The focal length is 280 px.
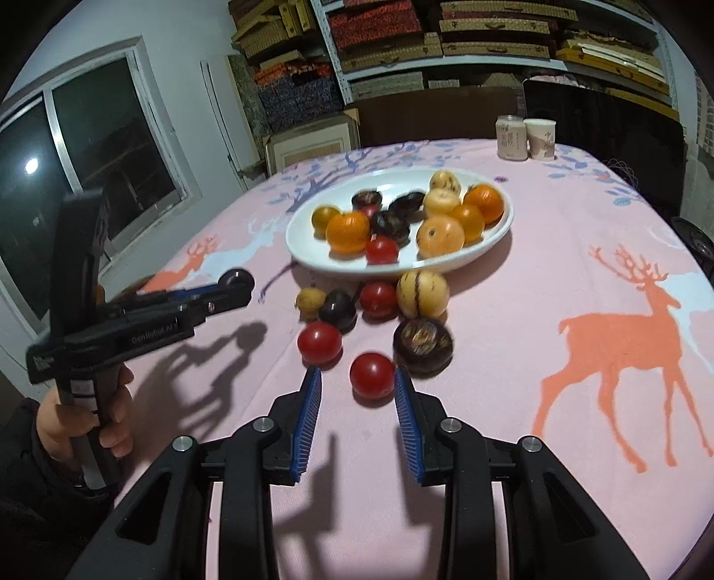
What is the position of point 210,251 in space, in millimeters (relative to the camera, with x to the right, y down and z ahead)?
(-251, -90, 411)

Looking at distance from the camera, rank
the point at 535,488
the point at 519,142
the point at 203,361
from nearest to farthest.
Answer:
the point at 535,488 < the point at 203,361 < the point at 519,142

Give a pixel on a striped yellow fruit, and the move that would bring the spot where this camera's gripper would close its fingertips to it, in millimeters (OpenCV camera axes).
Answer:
[422, 293], offset (42, -44, 54)

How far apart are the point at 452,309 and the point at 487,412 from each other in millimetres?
89

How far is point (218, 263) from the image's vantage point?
0.374 m

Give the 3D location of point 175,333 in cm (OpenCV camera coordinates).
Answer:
(-10.3, 1.6, 12.9)

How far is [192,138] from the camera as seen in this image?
109.9cm

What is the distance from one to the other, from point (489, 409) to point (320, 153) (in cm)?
157.7

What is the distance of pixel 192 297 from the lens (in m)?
0.163

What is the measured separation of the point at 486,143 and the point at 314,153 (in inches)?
45.19

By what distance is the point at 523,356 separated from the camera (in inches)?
6.28

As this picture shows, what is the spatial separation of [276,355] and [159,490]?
0.565ft

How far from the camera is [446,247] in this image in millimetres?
220

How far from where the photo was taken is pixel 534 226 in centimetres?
26.0

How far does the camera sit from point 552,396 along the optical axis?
0.434 feet

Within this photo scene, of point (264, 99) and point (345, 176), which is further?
point (264, 99)

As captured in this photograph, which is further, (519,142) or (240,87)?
(240,87)

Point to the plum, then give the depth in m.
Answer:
(238, 279), 0.204 m

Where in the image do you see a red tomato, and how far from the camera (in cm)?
(371,374), 15.6 cm

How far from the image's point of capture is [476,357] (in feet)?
0.561

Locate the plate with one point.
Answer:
(308, 254)
